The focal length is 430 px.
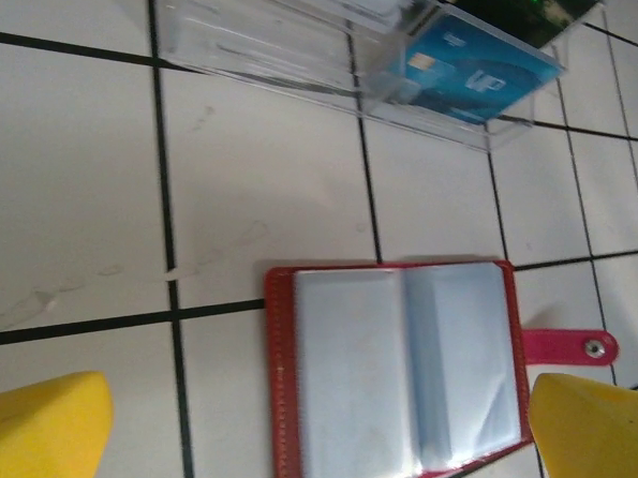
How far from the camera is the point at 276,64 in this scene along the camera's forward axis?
19.5 centimetres

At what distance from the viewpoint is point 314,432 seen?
0.169m

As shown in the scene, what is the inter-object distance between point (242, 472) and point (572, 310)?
0.795 ft

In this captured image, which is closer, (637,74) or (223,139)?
(223,139)

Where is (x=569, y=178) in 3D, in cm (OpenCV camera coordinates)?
(18.6, -4.5, 31.4)

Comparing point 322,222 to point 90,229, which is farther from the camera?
point 322,222

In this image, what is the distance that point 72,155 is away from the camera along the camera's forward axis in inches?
5.76

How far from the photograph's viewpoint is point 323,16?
0.215 m

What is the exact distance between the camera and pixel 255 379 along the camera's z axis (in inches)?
6.62

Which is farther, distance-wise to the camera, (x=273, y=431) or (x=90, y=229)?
(x=273, y=431)

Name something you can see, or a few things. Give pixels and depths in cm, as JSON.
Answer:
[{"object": "blue card", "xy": [476, 71], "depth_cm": 21.3}]

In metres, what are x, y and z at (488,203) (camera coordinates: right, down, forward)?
(0.104, -0.022, 0.260)

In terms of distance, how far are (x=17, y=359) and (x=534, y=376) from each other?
0.868ft

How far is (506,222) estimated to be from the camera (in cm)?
26.7

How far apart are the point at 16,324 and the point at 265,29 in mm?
156

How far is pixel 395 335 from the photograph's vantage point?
194mm

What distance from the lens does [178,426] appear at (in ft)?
0.495

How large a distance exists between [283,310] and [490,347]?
0.400 ft
